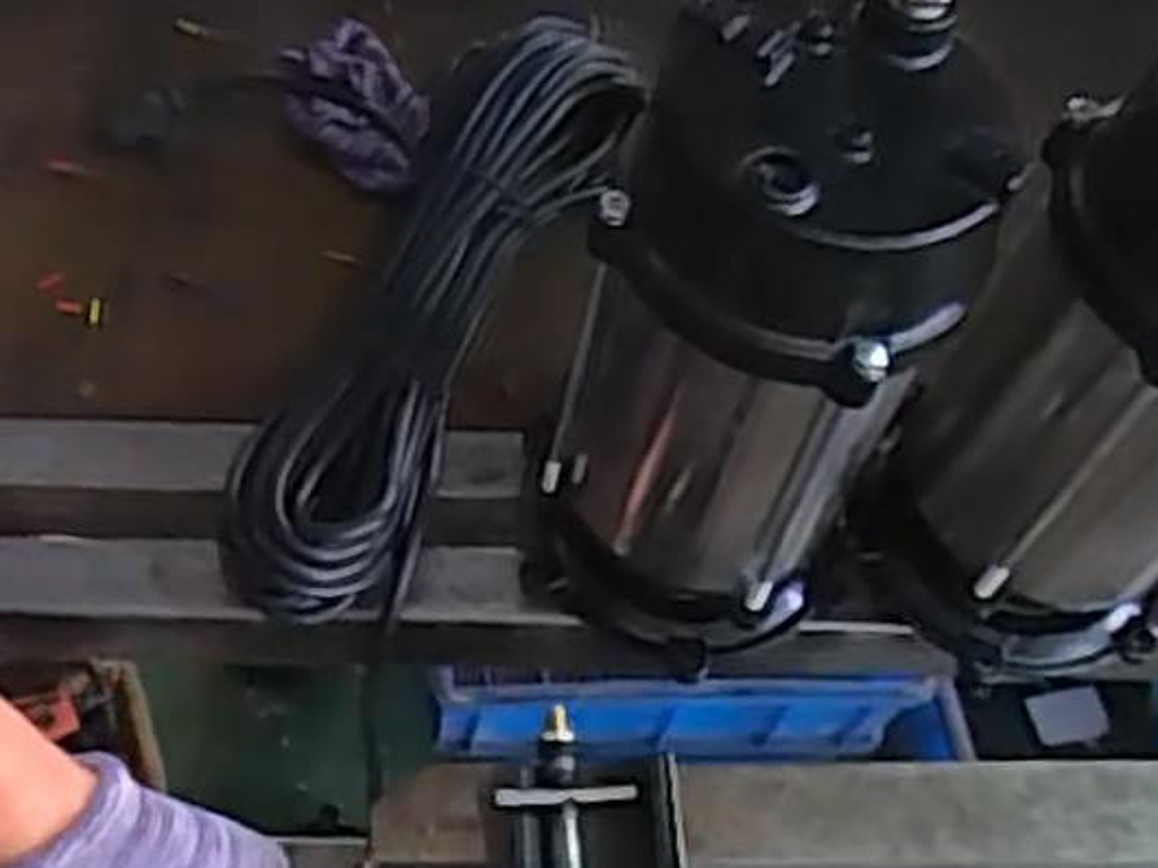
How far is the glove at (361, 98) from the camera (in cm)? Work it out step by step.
Edge pixels: (298, 45), (405, 190)
Physical size ≈ 9.6 cm
Apparent size = √((405 - 298)² + (190 - 45)²) = 180 px
Focal length ≈ 1520 px
Distance = focal length · physical size / apparent size = 1520 · 9.6 / 180 = 81.1 cm
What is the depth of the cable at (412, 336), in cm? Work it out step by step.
Edge pixels: (570, 19), (271, 617)
Physical size ≈ 32.3 cm
Apparent size = √((570 - 271)² + (617 - 19)²) = 669 px
Distance = focal length · physical size / apparent size = 1520 · 32.3 / 669 = 73.4 cm
